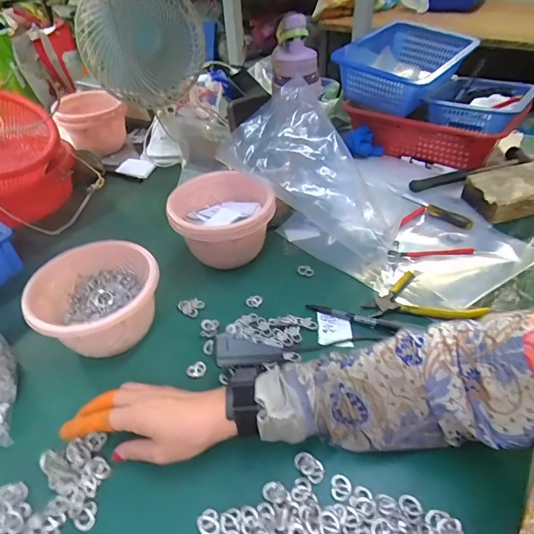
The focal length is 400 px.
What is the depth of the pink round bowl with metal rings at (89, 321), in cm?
50.1
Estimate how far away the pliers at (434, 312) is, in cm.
52.7
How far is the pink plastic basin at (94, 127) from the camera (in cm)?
89.8
